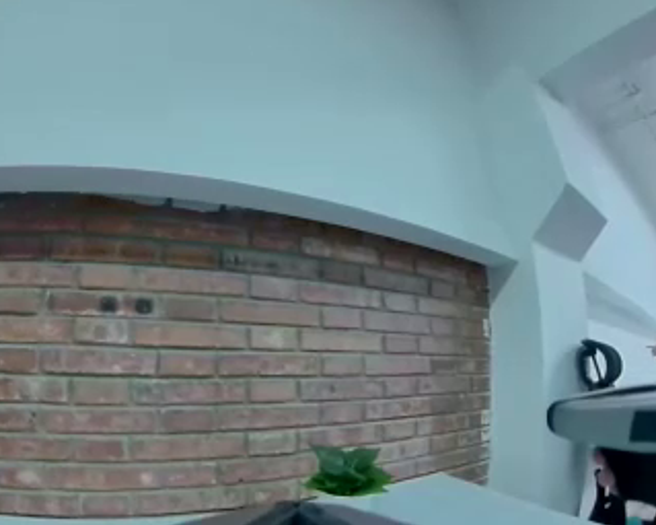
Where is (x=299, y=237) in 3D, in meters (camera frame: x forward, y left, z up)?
(0.781, 0.070, 0.062)

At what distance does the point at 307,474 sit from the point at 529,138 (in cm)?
125.2

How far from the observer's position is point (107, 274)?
0.555 meters

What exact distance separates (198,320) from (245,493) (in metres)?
0.392

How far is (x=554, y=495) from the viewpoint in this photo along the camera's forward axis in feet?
2.321

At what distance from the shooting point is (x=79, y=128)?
491mm

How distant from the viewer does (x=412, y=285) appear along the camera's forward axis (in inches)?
35.71

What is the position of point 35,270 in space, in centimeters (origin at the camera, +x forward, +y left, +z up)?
(48.8, 58.4, 2.2)

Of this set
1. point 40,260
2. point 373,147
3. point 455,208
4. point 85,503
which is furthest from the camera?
point 455,208

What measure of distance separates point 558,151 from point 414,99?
47.9cm

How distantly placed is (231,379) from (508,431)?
907mm

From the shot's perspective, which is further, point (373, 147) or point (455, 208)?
point (455, 208)

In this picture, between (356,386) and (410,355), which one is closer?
(356,386)

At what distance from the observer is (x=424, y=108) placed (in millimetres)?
973

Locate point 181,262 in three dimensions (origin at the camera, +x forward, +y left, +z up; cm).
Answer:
(63.3, 31.0, 1.0)

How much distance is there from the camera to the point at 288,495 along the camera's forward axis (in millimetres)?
558

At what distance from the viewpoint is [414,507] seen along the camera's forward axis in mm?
532

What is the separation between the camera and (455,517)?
0.475 meters

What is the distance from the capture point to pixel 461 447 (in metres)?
0.823

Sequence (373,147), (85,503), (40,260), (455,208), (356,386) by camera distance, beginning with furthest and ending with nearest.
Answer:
(455,208), (373,147), (356,386), (40,260), (85,503)

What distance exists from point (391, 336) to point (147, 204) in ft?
2.241

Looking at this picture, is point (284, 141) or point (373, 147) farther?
point (373, 147)

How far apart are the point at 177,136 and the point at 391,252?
0.611m
